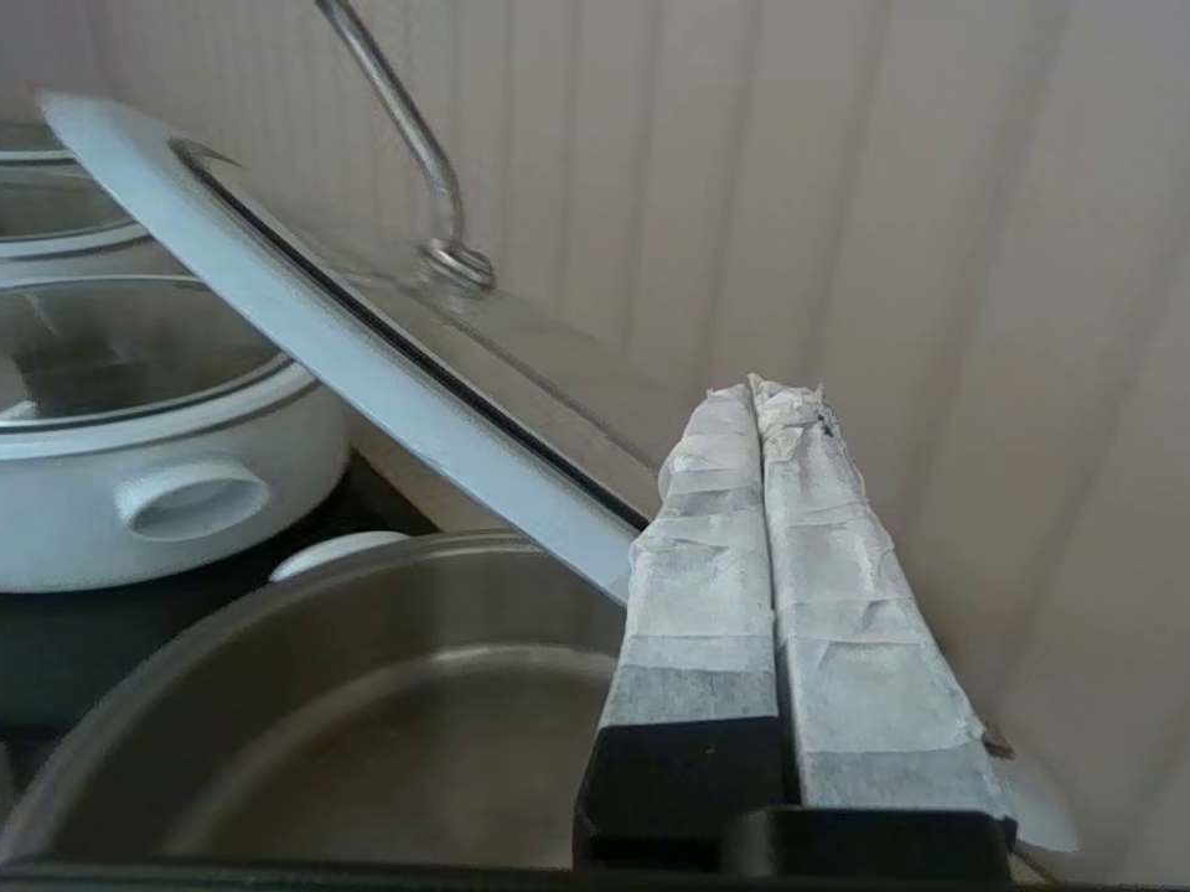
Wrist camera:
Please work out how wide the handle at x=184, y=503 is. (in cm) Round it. about 5 cm
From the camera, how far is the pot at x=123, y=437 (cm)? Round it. about 48 cm
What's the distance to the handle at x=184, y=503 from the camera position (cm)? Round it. about 51 cm
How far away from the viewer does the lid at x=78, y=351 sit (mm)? about 649 mm
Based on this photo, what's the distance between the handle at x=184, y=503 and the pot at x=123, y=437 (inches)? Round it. about 2 in
